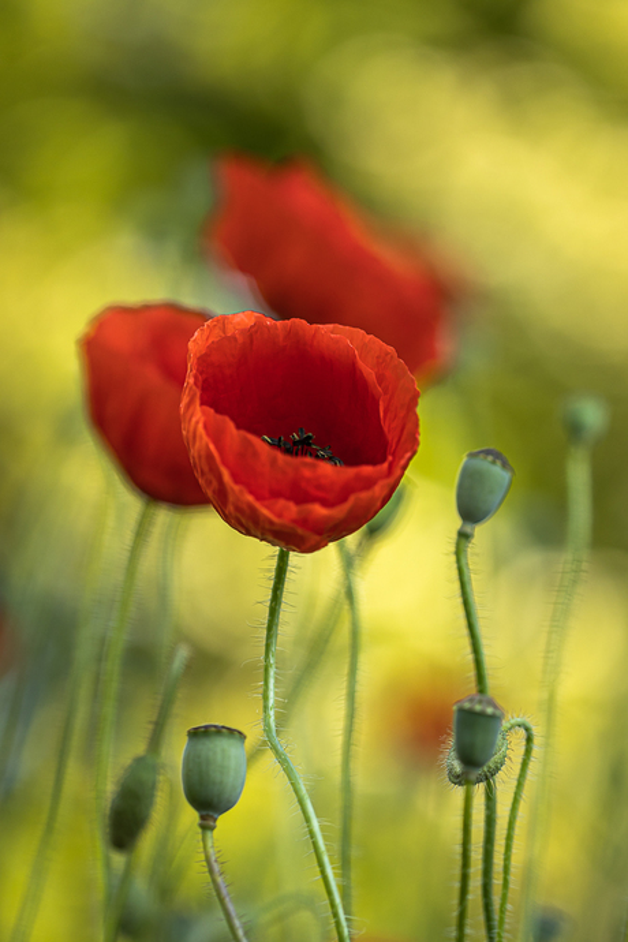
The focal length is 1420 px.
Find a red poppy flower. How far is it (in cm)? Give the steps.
Location: (326, 260)
Edges: (217, 178), (444, 341)
Size in pixels = sqrt((444 - 217)**2 + (341 - 178)**2) = 279 px
Real size ~ 6.7 cm
Depth = focal length * real size / size in pixels = 1420 * 6.7 / 279 = 34.1 cm
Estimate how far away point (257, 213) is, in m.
0.342
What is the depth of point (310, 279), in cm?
33.3
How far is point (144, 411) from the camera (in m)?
0.248
